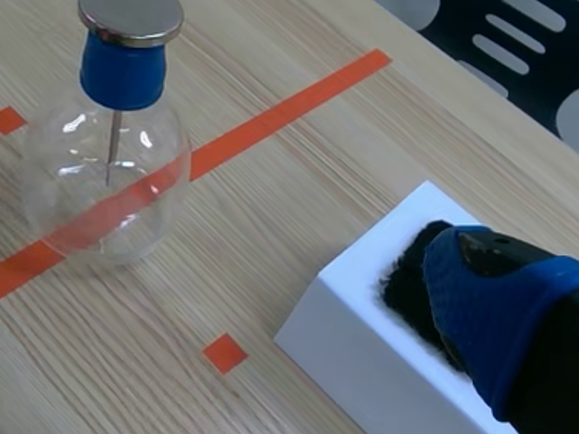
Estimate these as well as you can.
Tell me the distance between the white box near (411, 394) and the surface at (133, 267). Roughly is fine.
7 inches
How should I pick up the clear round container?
Grip it gently around the blue neck and keep it upright, since the clear body may be fragile.
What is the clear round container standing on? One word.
Table
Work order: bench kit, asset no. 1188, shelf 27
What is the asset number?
Asset no. 1188
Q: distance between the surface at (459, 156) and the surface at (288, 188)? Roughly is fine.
7 inches
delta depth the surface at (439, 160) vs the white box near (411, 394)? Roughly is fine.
8 inches
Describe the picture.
A clear round glass container with a blue neck and a metal top stands on a light wood table marked with orange tape, near a white box that a blue and black object is touching.
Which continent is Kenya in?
Kenya is in Africa.
